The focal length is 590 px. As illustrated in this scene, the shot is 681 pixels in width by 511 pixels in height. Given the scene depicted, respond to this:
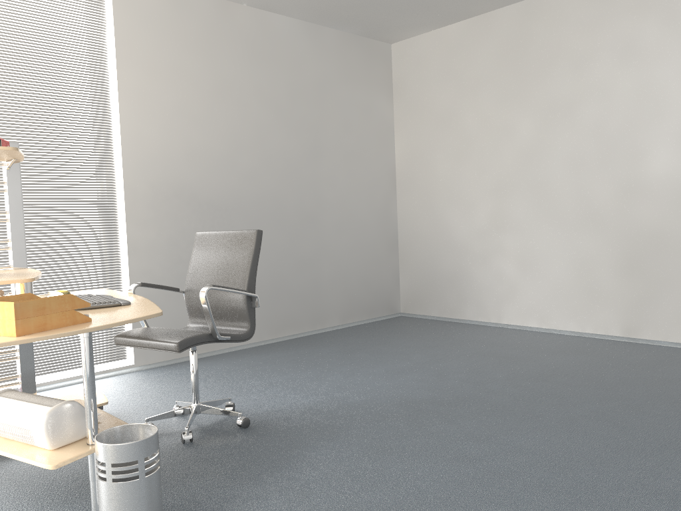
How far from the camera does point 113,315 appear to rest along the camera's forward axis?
2376 mm

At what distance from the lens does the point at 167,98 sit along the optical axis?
4661mm

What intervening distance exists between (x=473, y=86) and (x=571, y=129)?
1.11 metres

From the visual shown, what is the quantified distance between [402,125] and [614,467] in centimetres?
461

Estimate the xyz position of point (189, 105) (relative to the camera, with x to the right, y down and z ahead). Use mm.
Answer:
(-1228, -1217, 4787)

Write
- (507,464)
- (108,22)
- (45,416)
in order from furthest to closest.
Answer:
(108,22), (507,464), (45,416)

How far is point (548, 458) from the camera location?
258cm

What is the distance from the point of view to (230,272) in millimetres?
3268

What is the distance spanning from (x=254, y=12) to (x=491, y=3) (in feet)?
7.01

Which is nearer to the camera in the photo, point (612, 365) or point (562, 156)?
point (612, 365)

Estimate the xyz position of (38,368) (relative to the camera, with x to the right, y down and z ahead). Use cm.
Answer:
(-210, 79, 409)

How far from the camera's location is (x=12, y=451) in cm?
216

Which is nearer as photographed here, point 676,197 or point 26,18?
point 26,18

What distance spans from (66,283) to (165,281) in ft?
2.41

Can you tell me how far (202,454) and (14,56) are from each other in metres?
2.99

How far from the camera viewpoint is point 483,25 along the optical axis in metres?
5.62

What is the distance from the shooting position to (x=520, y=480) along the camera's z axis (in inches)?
93.5

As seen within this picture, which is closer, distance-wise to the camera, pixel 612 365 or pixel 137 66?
pixel 612 365

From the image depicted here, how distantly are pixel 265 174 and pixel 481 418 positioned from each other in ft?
10.1

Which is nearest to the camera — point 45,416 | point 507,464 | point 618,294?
point 45,416

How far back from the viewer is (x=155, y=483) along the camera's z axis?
202 centimetres

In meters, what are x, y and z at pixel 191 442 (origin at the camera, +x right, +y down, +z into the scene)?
(-0.75, 0.93, 2.94)

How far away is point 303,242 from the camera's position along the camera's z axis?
564cm
